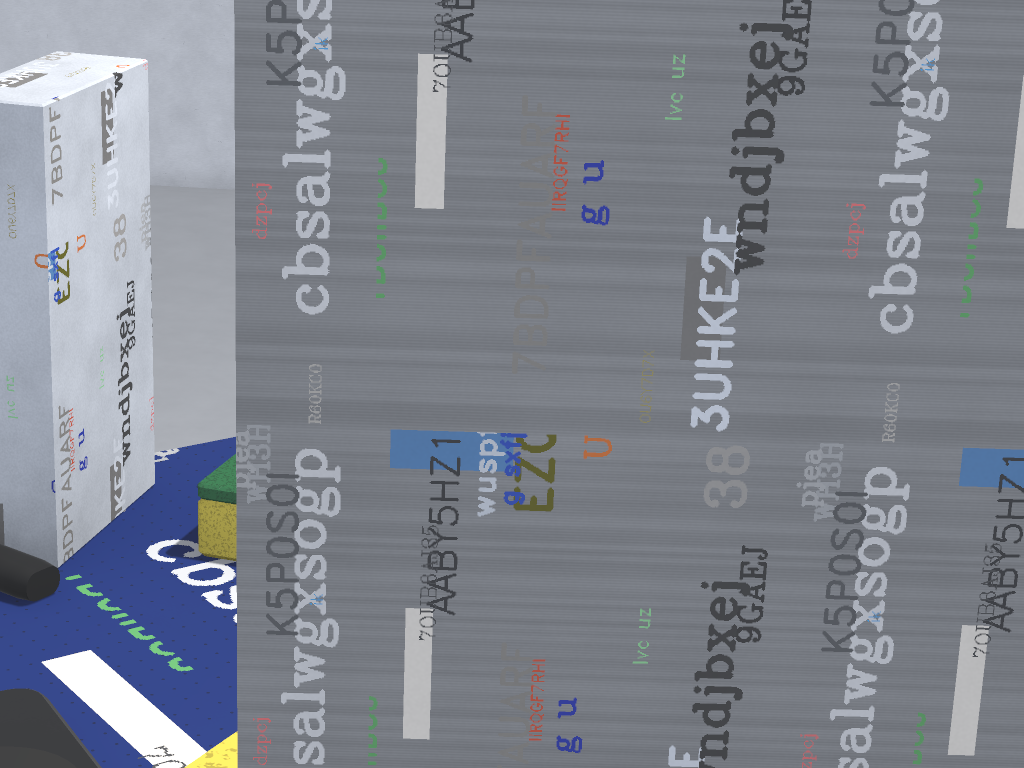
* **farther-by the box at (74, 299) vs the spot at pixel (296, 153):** 16.0in
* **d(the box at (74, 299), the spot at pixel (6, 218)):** 1.7in
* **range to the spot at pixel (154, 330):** 133.5in
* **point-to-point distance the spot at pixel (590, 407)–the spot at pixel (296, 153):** 2.8in
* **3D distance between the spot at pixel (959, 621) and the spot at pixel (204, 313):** 122.0in
